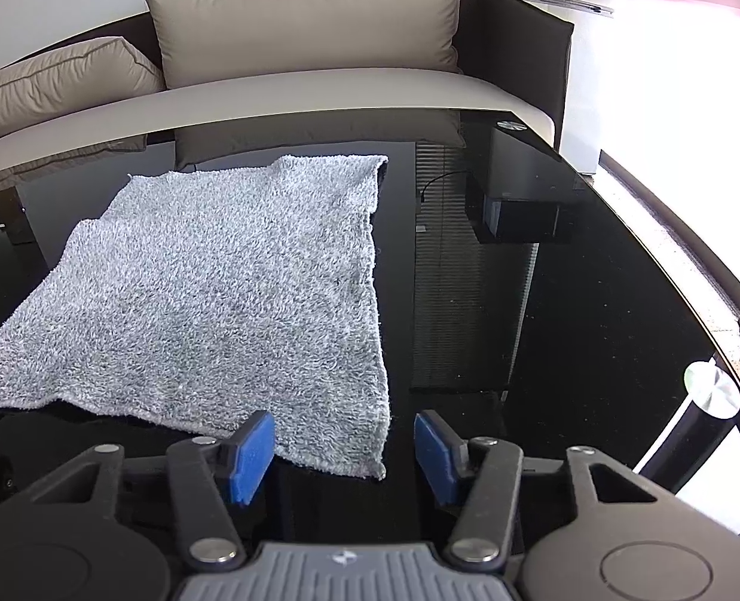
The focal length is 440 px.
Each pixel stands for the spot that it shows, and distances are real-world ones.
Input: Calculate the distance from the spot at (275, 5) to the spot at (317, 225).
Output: about 110.5cm
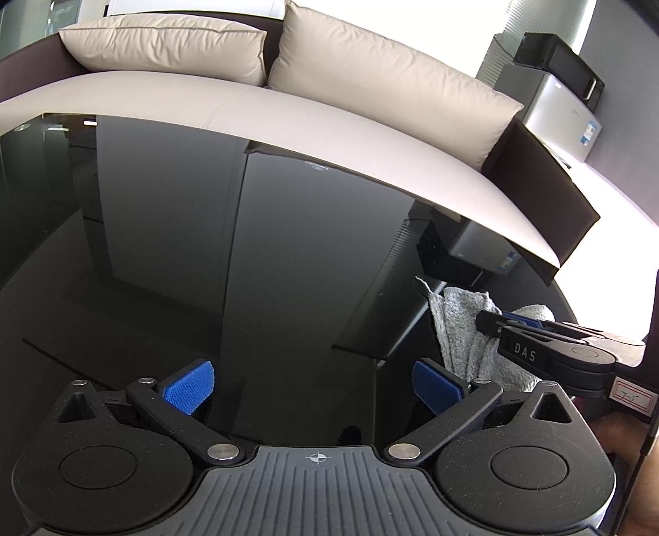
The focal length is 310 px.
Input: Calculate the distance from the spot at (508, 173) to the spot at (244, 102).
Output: about 104.2cm
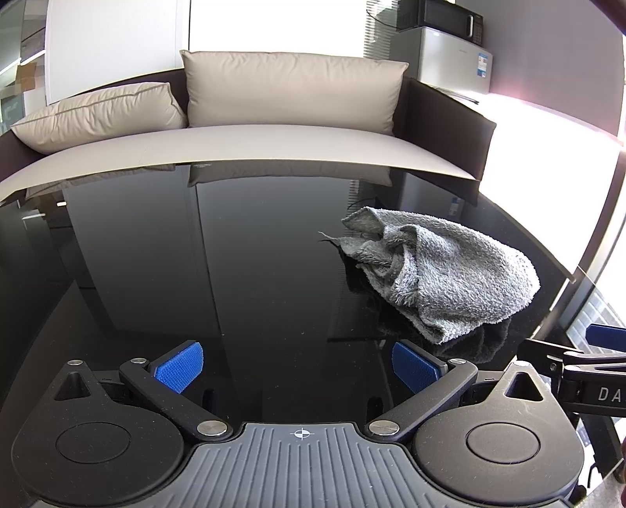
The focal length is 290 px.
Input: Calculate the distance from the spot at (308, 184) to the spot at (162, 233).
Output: about 22.5cm
